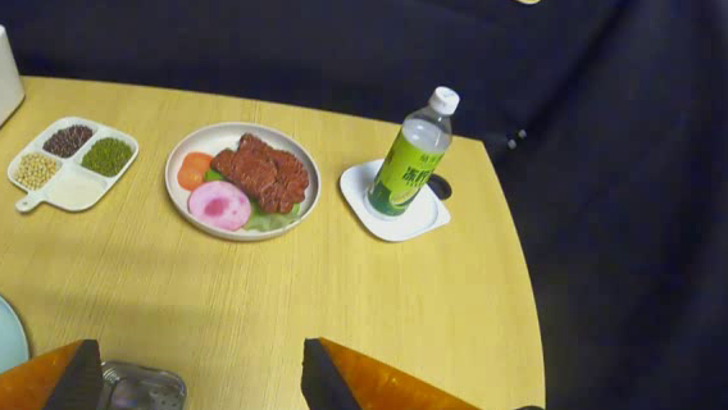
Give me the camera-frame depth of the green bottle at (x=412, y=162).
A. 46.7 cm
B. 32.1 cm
A

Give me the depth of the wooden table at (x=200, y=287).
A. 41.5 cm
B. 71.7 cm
A

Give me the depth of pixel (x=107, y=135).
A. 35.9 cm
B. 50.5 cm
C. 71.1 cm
B

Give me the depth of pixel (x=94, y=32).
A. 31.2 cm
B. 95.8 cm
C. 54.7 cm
C

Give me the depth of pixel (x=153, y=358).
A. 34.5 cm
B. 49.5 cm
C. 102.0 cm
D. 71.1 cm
A

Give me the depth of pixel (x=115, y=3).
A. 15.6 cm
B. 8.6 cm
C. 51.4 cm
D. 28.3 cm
C

